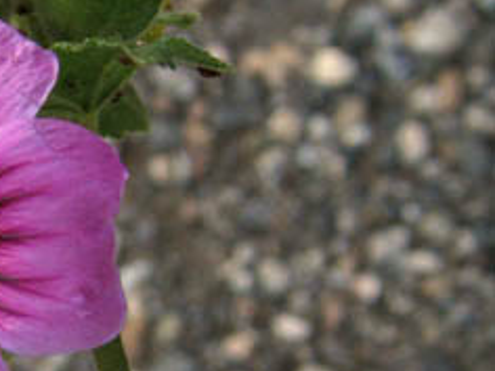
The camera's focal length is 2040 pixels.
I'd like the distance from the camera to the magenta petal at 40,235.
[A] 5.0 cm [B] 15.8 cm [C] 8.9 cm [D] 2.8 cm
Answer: B
